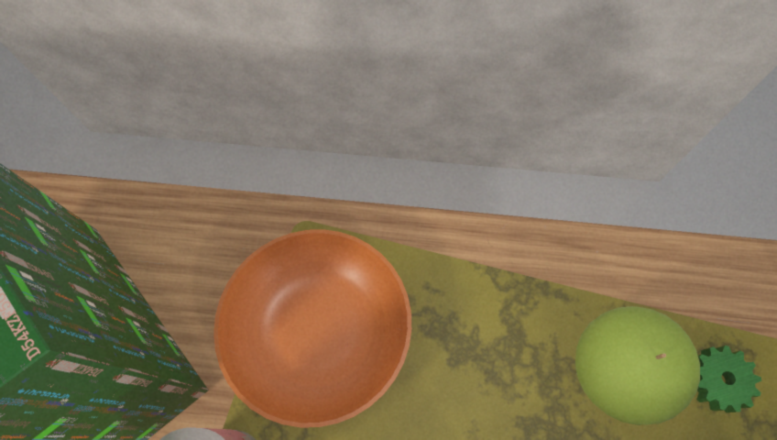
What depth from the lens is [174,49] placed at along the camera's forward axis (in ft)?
2.97

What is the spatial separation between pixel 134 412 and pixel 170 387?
0.99 inches

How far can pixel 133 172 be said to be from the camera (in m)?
1.18

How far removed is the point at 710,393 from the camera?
0.42 m

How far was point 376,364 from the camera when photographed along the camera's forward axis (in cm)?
43.1

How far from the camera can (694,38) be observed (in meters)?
0.76

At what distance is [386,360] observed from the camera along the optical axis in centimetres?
42.6

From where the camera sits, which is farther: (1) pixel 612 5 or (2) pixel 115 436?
(1) pixel 612 5

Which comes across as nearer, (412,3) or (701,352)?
(701,352)

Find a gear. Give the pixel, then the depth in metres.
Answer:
(734,382), 0.420 metres

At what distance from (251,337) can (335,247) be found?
0.09 metres

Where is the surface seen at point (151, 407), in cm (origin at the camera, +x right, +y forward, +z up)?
(-15.5, 37.8, -12.3)

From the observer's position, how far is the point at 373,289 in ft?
1.48

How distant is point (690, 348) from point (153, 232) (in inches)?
16.39

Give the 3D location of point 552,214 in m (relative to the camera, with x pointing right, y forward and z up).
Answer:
(0.321, 1.126, 0.010)

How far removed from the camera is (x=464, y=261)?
471 millimetres

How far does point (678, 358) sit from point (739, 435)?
11.0cm
